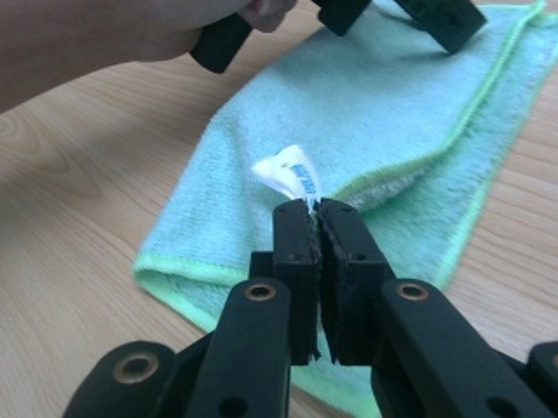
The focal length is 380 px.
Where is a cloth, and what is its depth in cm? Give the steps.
Pixel: (401, 115)
Endpoints: (238, 94), (478, 214)
Apparent size = √((478 − 238)² + (214 − 94)²) = 268 px
True size ≈ 12.7 cm
Depth = focal length × true size / apparent size = 380 × 12.7 / 268 = 18.0 cm
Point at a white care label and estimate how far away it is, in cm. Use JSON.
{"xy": [300, 178], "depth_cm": 12.9}
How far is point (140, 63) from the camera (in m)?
0.293
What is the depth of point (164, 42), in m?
0.184
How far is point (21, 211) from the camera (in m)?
0.210
